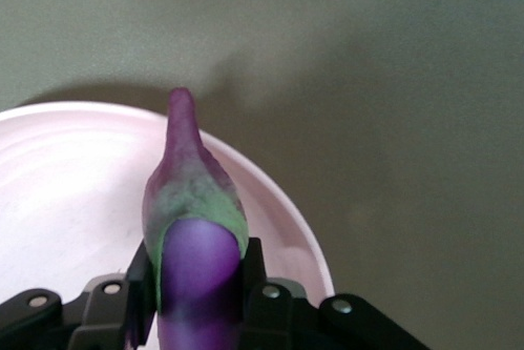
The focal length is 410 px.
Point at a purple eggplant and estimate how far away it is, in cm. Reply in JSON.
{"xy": [194, 222], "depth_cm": 12.7}
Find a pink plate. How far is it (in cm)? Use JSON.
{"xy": [21, 201], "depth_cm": 17.6}
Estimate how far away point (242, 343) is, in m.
0.088
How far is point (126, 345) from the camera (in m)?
0.092
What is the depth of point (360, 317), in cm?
10.4
